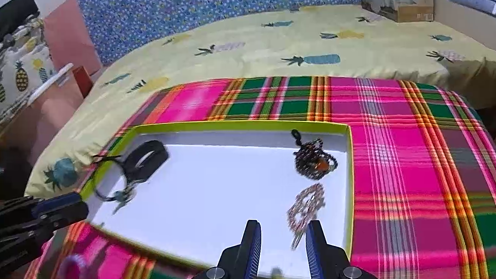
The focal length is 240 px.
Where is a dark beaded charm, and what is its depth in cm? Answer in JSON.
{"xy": [314, 163], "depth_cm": 21.5}
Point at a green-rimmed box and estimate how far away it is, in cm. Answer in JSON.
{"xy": [226, 173], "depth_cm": 23.7}
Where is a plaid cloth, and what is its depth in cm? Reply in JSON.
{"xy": [437, 211], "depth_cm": 17.4}
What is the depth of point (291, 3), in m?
1.162
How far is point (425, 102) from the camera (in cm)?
28.3
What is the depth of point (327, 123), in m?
0.223
